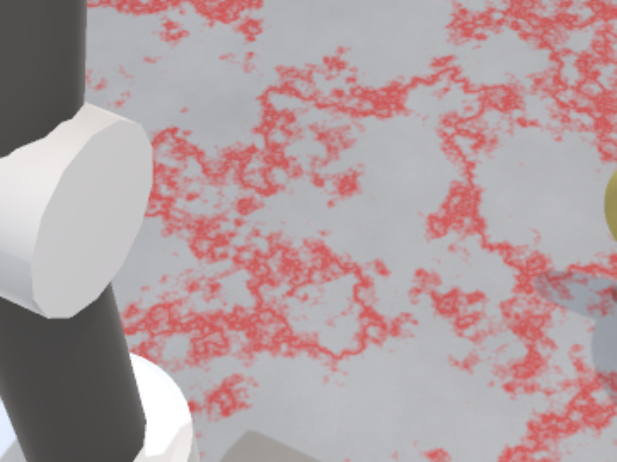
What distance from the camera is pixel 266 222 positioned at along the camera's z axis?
0.589 m

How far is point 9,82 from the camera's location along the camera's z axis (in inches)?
13.75

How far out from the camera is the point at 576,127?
0.611 metres

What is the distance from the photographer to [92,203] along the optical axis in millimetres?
376

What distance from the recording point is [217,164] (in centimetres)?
60.7

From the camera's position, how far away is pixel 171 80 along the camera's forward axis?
0.636 meters

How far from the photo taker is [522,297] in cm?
56.3

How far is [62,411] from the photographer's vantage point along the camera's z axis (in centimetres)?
44.5

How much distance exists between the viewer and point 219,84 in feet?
2.078
